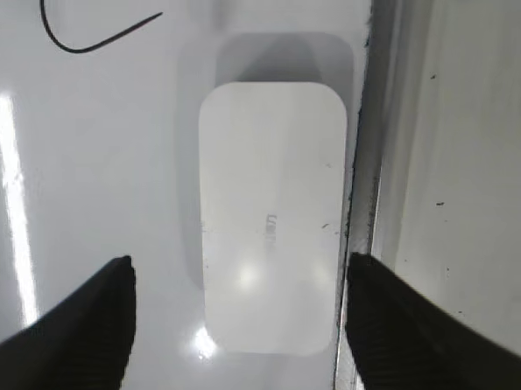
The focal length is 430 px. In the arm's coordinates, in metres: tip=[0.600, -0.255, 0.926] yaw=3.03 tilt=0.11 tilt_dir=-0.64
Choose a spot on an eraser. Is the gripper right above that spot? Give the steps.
Eraser: at (273, 214)
Going straight down, the gripper lands at: (251, 192)
Error right in the image ≈ 0.010 m
Error up in the image ≈ -0.010 m
Image right, in the arm's axes = (cos(yaw), sin(yaw)) = (cos(3.03), sin(3.03)) = (-0.994, 0.111)
Image up, in the arm's axes = (-sin(yaw), cos(yaw)) = (-0.111, -0.994)
Move = error right × image right + error up × image up = 0.010 × (-0.994, 0.111) + (-0.010) × (-0.111, -0.994) = (-0.009, 0.011) m
Target = tip + move = (0.600, -0.255) + (-0.009, 0.011) = (0.591, -0.244) m
Distance to move = √((-0.009)² + 0.011²) = 0.014 m
Lined up (within 0.02 m)? 0.014 < 0.02, so yes
